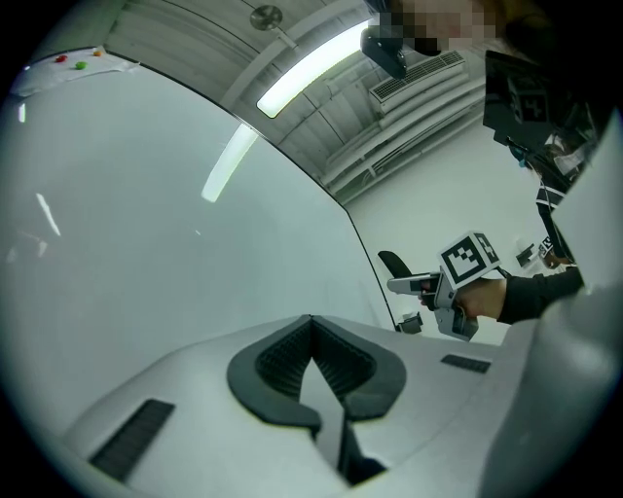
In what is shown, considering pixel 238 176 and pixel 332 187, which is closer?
pixel 238 176

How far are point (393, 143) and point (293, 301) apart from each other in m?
1.763

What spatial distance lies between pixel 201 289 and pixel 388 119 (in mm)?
1795

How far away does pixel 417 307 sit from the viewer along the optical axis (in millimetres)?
990

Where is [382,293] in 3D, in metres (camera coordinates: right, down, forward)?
(0.268, 0.174, 0.509)

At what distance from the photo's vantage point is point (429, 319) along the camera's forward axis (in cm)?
91.4

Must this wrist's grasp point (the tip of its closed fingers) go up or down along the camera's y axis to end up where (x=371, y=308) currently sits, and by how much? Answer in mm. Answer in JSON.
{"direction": "down", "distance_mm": 111}

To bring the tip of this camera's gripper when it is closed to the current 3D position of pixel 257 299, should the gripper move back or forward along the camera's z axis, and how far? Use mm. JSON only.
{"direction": "forward", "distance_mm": 24}

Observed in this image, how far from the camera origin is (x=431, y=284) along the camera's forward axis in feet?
0.616

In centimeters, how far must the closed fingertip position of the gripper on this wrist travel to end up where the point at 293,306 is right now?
6.3

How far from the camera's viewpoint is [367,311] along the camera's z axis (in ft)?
1.077

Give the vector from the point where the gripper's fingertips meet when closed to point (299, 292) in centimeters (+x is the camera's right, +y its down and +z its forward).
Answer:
(-2.3, 0.5, 7.6)

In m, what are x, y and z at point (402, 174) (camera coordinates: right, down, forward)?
(1.067, -0.849, 1.450)

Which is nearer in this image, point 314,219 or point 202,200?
point 202,200

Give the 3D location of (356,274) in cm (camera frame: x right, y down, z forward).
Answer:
(12.6, 7.6, 39.1)

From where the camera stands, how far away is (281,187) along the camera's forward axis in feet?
0.991

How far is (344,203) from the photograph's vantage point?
175.5 cm

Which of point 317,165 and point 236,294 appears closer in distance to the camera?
point 236,294

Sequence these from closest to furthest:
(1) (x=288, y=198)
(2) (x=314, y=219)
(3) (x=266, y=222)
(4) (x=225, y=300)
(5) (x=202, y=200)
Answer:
(4) (x=225, y=300) < (5) (x=202, y=200) < (3) (x=266, y=222) < (1) (x=288, y=198) < (2) (x=314, y=219)

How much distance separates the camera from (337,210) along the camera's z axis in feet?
1.941

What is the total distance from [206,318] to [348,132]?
1907mm

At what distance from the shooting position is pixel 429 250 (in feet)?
3.719

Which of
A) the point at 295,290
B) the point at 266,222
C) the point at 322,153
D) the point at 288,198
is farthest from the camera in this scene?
the point at 322,153

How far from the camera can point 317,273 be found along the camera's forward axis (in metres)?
0.243

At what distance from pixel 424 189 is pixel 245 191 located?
176.6cm

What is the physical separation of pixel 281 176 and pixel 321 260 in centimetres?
22.2

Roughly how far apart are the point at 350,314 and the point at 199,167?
33.5 cm
